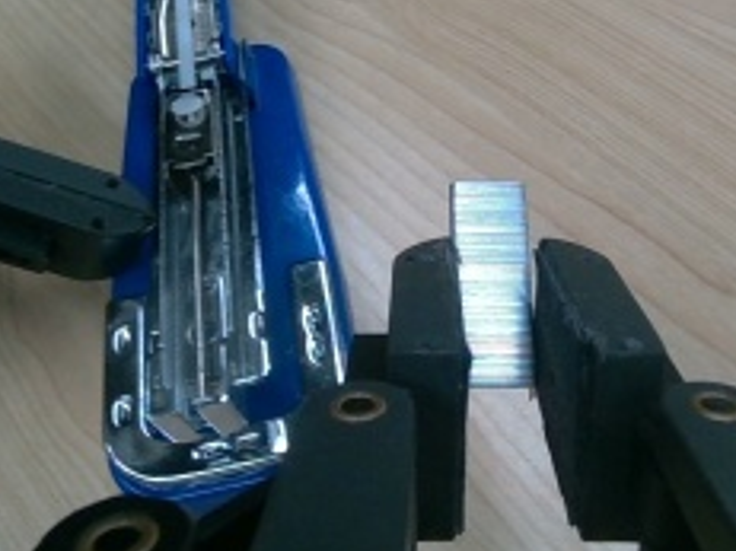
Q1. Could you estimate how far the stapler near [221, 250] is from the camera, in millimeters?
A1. Roughly 163 millimeters.

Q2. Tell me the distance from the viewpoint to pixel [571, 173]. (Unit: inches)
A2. Roughly 7.5 inches.

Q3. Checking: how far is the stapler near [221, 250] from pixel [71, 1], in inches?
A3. Roughly 5.7 inches.

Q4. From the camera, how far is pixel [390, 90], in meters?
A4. Roughly 0.213 meters.

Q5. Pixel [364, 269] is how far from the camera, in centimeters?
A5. Roughly 18.4 centimeters.

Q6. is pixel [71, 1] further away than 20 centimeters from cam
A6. Yes.

